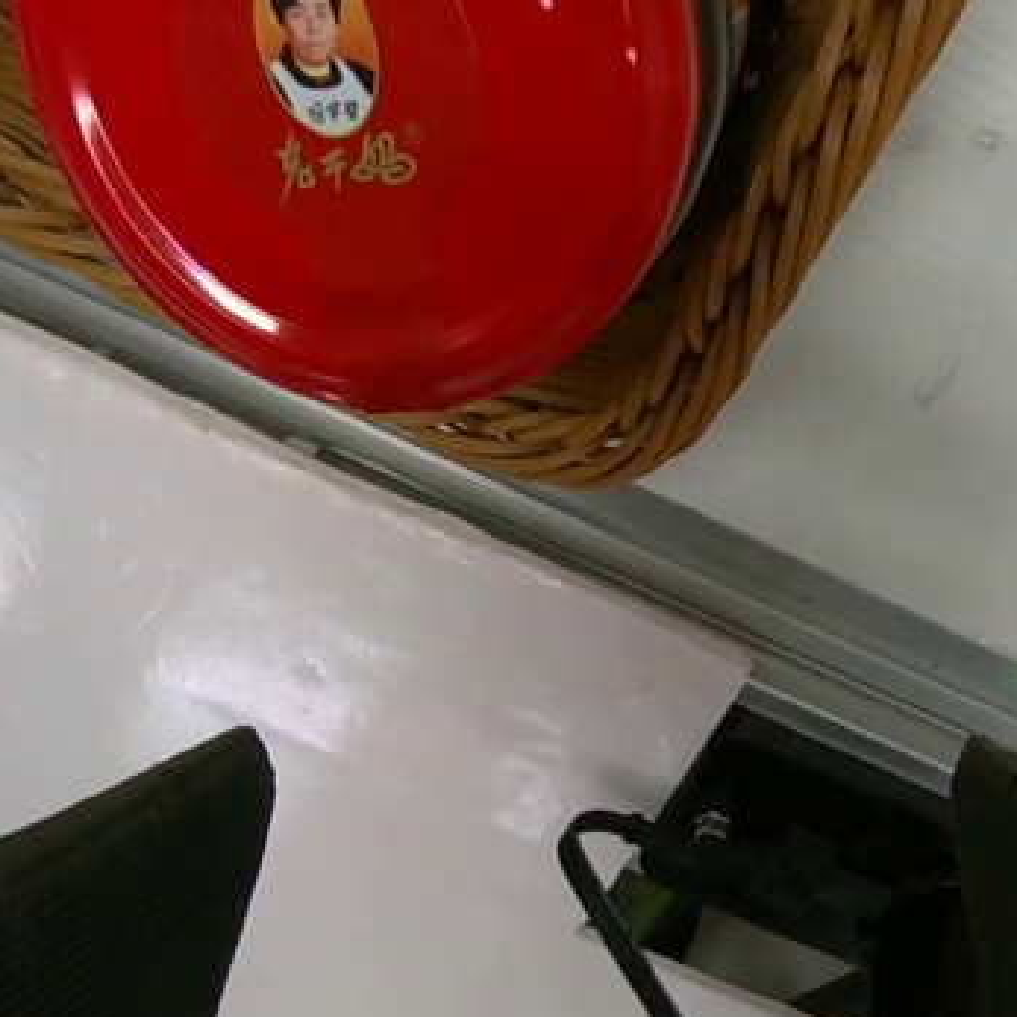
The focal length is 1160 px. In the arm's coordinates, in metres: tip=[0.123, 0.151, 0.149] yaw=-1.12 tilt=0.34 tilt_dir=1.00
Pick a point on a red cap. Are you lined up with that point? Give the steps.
Red cap: at (377, 142)
Going straight down, the gripper lands at: (744, 360)
Offset right in the picture: about -0.019 m
Offset up in the picture: about 0.075 m
Picture right, in the arm's axes = (cos(yaw), sin(yaw)) = (cos(-1.12), sin(-1.12)) = (0.436, -0.900)
Picture up, in the arm's axes = (-sin(yaw), cos(yaw)) = (0.900, 0.436)
Move = offset right * picture right + offset up * picture up = -0.019 * (0.436, -0.900) + 0.075 * (0.900, 0.436) = (0.059, 0.050) m
Goal = tip + move = (0.123, 0.151) + (0.059, 0.050) = (0.182, 0.201) m
Length of the move = sqrt(0.059^2 + 0.050^2) = 0.077 m
Lined up (within 0.02 m)? 0.077 >= 0.02, so no
